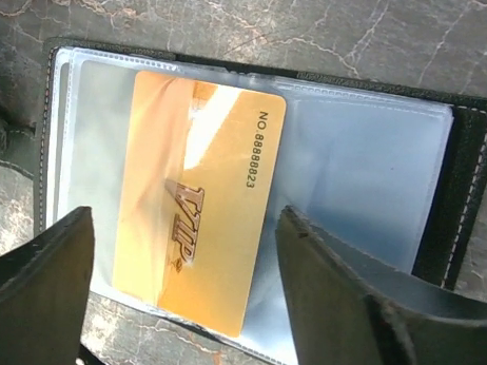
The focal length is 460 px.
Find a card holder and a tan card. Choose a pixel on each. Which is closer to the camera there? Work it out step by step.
Card holder: pixel (467, 117), depth ≈ 12.7 cm
Tan card: pixel (207, 126), depth ≈ 14.9 cm
Compare the depths: 12.7 < 14.9
Closer: card holder
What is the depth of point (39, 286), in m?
0.094
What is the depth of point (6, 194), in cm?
21.4
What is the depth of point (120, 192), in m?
0.170
